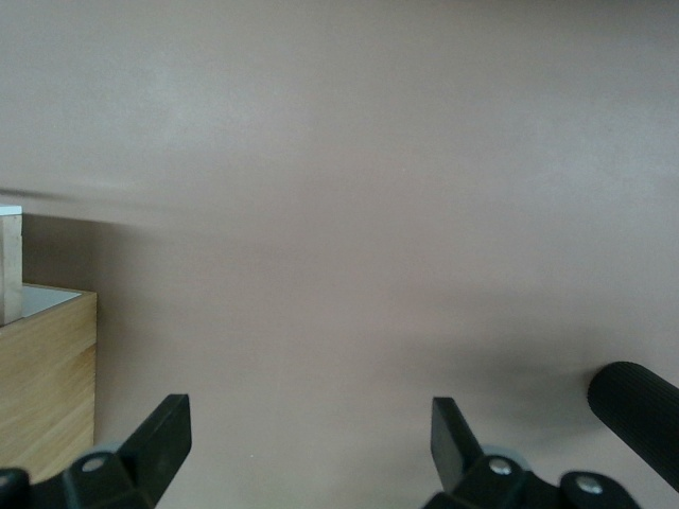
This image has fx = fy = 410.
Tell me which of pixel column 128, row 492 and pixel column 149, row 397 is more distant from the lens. pixel column 149, row 397
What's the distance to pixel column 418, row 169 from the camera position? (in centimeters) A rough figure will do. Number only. 53
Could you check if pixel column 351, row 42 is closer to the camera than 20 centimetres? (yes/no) No
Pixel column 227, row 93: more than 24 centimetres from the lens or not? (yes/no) Yes
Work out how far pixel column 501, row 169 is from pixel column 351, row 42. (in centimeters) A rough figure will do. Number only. 25
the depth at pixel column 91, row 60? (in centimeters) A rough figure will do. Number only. 51
